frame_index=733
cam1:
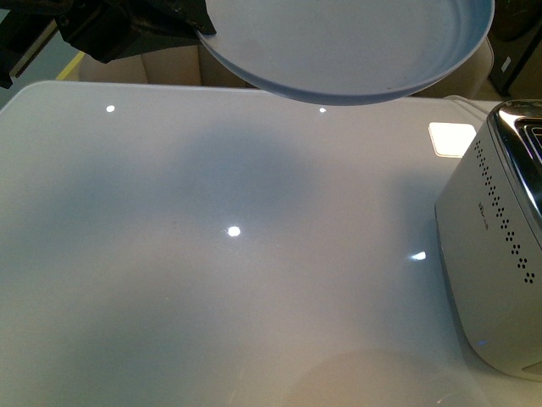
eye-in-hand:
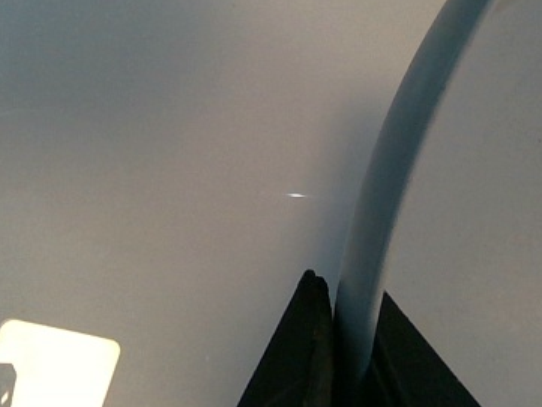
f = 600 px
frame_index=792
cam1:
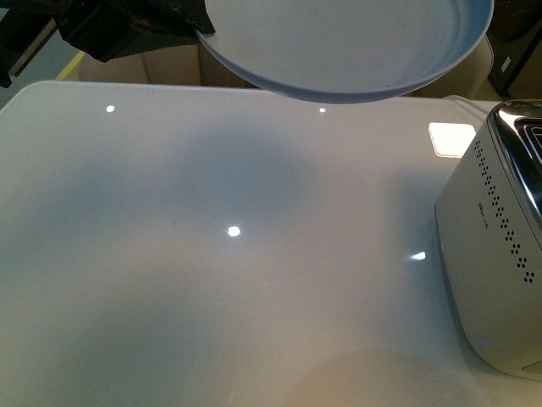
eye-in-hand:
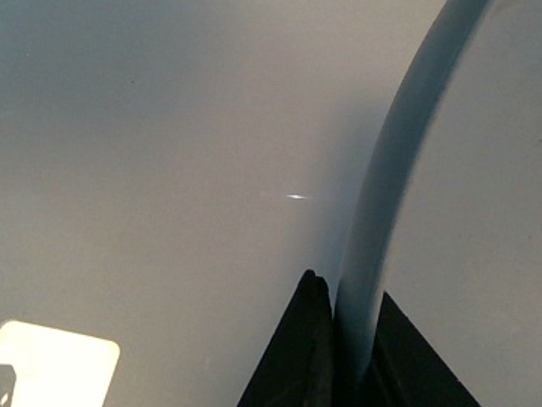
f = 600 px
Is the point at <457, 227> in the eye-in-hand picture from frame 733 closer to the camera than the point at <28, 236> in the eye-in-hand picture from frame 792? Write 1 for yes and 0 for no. 1
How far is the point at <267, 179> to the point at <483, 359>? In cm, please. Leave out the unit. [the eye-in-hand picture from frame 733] 31.3
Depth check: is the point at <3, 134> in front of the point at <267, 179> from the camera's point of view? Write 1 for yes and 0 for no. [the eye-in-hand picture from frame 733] 1
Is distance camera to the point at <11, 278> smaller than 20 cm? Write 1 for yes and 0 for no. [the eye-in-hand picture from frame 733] 0
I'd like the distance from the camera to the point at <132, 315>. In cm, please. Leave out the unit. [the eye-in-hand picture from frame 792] 38.4
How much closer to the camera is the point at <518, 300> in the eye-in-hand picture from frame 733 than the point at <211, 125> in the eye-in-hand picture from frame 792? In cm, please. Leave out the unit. 27.9
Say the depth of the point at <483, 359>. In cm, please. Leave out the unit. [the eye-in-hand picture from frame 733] 13.5
